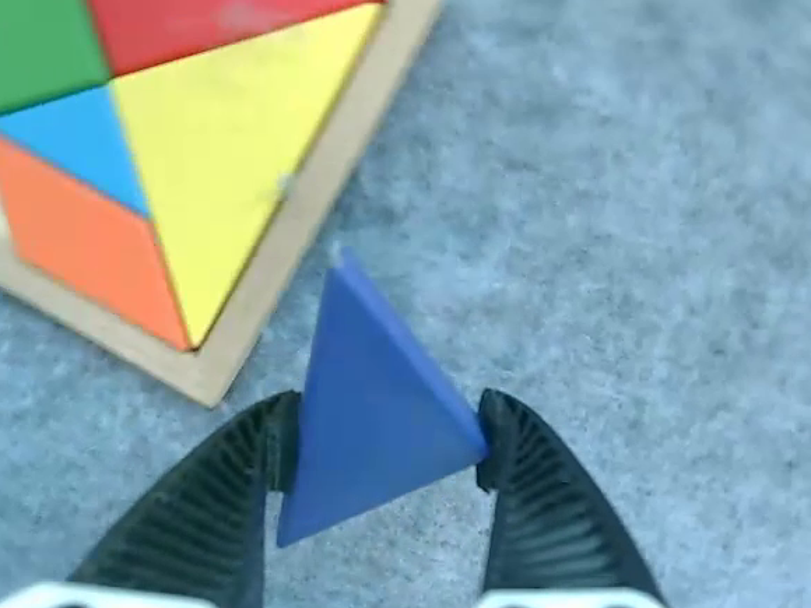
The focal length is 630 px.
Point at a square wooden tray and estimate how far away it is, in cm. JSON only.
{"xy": [203, 373], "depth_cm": 16.1}
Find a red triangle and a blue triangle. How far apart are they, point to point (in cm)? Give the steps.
Red triangle: pixel (162, 7), depth ≈ 14.8 cm
Blue triangle: pixel (73, 130), depth ≈ 15.3 cm
Gap across the image ≈ 3.6 cm
Depth gap = 15.3 - 14.8 = 0.5 cm
Straight-line distance = sqrt(gap across the image^2 + depth gap^2) = sqrt(3.6^2 + 0.5^2) = 3.6 cm
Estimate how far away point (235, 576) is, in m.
0.082
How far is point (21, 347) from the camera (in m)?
0.171
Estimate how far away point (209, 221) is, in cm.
15.4
